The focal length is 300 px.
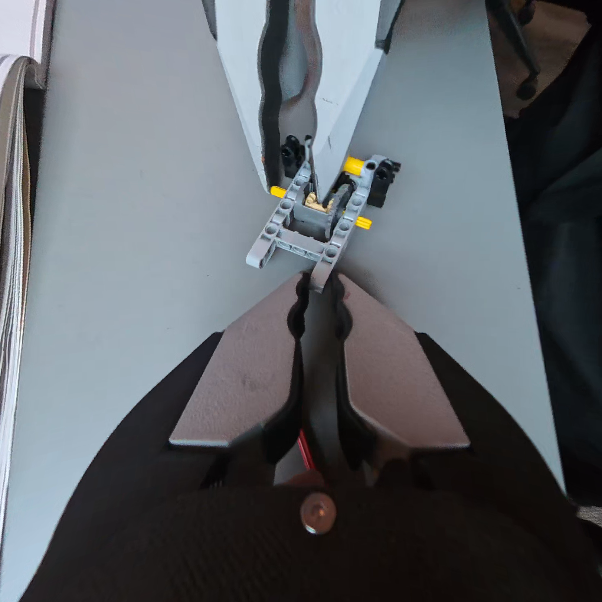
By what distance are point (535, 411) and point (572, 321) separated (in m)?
0.055

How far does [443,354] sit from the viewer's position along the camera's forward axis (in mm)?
84

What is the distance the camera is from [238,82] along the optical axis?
0.135 metres

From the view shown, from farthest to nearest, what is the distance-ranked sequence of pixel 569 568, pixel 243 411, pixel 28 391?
pixel 28 391, pixel 243 411, pixel 569 568

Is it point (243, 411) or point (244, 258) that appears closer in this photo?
point (243, 411)

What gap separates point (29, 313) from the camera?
0.146m

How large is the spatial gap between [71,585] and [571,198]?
0.238 meters

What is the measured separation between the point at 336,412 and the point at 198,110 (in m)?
0.184

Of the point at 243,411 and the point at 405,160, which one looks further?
the point at 405,160

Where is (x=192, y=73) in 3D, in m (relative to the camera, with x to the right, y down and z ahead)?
(-0.063, -0.134, 0.184)

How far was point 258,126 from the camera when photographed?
5.52 inches

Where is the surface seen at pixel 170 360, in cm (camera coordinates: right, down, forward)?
(-6.0, 2.8, 14.4)

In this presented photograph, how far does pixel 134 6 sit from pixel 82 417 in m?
0.237

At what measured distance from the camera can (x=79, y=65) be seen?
180 millimetres

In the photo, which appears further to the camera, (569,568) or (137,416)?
(137,416)

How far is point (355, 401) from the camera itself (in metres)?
0.072

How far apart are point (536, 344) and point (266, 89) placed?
186 mm

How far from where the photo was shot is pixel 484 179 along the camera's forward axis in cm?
17.9

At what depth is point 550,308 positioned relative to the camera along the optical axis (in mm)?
161

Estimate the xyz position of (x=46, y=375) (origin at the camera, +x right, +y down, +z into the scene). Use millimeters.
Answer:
(-111, 33, 140)

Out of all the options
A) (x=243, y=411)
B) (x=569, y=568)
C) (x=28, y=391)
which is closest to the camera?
(x=569, y=568)

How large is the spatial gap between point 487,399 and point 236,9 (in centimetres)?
16.5

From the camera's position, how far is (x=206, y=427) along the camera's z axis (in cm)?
6.9
